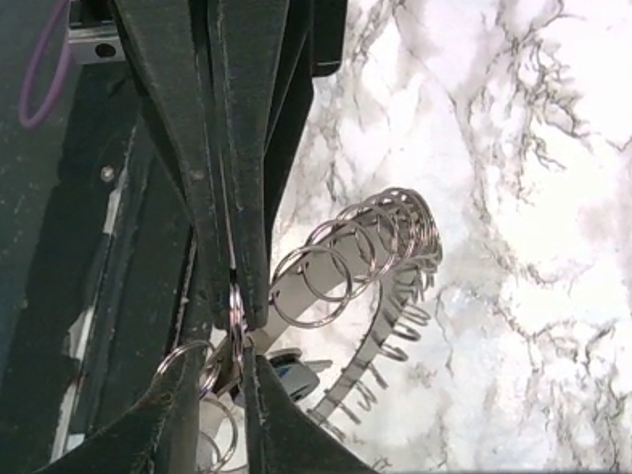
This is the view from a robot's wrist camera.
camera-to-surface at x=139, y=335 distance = 43.4 cm.
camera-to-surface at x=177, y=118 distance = 13.4 cm.
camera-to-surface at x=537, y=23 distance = 47.3 cm.
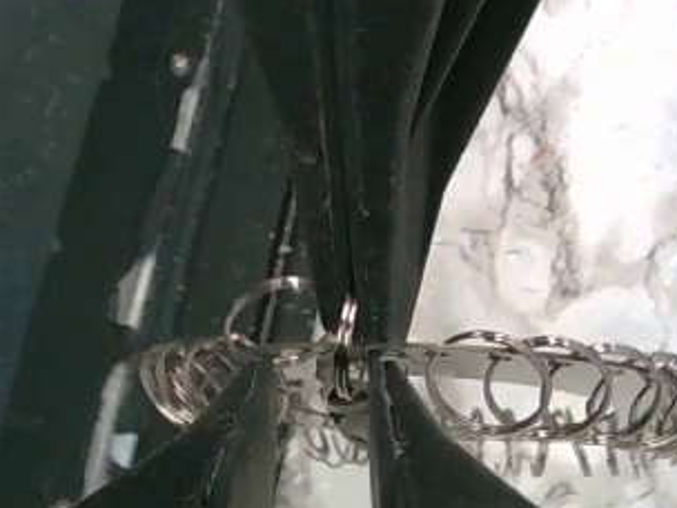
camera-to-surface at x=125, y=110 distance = 48.2 cm.
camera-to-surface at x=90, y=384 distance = 43.9 cm.
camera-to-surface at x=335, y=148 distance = 12.7 cm.
